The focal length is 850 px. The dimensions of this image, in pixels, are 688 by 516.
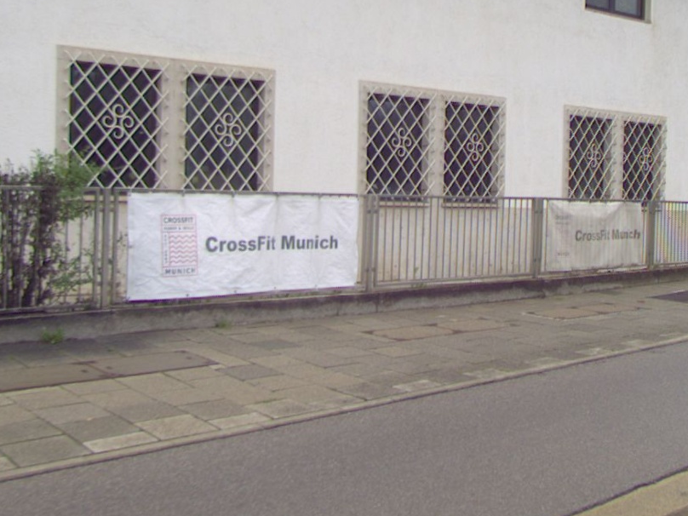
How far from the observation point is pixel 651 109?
15120 mm

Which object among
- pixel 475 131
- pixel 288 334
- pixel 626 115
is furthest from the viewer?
pixel 626 115

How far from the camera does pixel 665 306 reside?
32.8 feet

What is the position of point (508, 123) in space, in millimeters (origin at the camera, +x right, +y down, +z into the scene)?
(2603, -2037, 13193)

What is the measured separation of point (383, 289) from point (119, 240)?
4.10 metres

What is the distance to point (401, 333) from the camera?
7609 mm

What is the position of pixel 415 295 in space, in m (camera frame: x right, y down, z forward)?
(0.78, 0.39, 9.24)

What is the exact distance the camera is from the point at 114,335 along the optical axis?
7.00 meters

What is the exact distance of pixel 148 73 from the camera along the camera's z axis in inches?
390

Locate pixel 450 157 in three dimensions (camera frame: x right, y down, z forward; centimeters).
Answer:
(165, -151, 1299)

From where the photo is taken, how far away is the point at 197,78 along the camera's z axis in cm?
1033

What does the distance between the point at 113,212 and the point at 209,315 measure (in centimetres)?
127

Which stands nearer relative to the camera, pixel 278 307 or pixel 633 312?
pixel 278 307

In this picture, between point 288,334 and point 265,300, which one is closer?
point 288,334

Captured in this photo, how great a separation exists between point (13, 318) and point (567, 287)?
23.2 feet

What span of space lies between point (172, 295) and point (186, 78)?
379cm

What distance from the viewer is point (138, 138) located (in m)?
10.4

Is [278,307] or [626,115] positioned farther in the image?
[626,115]

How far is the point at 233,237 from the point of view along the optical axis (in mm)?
7802

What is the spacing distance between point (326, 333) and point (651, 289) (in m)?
5.98

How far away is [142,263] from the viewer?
287 inches

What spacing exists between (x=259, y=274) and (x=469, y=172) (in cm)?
578

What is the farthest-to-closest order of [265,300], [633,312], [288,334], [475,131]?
[475,131] → [633,312] → [265,300] → [288,334]
